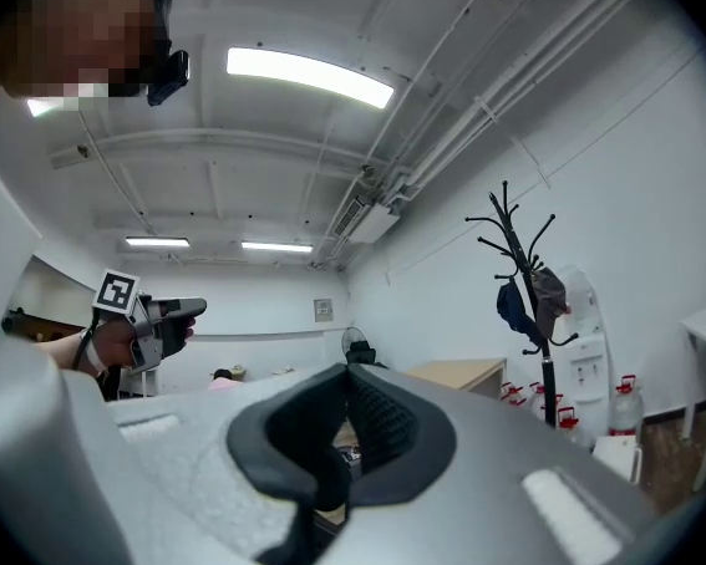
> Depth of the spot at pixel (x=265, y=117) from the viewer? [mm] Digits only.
1655
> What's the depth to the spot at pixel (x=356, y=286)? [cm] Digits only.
479.7
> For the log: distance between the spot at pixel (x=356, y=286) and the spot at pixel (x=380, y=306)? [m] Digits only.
1.167
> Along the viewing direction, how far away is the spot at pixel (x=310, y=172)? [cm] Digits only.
257.2
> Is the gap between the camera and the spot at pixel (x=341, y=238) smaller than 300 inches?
Yes
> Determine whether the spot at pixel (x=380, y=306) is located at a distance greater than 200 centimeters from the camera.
Yes
